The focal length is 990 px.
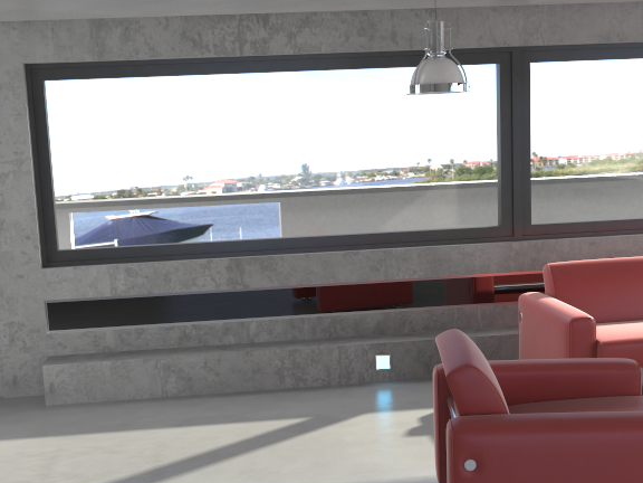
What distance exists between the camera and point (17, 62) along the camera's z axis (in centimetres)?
720

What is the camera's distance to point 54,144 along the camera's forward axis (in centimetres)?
744

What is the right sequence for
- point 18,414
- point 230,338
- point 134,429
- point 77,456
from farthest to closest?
point 230,338 → point 18,414 → point 134,429 → point 77,456

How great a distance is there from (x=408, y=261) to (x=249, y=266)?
1.23 metres

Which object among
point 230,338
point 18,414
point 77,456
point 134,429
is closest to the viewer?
point 77,456

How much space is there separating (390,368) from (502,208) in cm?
157

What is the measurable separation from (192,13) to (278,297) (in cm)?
233

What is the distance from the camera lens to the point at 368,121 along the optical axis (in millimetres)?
7706

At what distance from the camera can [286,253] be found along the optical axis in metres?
7.65

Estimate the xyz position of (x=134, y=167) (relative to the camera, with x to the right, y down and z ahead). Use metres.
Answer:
(-1.42, -0.56, 7.52)

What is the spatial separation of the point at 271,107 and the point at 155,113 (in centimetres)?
88

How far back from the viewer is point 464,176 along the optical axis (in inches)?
309

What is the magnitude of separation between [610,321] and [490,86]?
2067 mm

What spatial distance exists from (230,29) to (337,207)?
5.12 feet

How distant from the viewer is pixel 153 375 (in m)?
7.23

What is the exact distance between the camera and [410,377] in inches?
294

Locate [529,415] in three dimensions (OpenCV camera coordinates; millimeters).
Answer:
(867, 723, 4097)

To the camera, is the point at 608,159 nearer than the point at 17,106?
No

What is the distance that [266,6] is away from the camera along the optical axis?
238 inches

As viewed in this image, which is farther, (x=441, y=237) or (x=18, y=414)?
(x=441, y=237)

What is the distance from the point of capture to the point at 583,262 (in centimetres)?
712

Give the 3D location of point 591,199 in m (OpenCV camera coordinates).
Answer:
(2.16, -0.33, 7.99)

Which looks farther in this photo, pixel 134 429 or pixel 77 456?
pixel 134 429
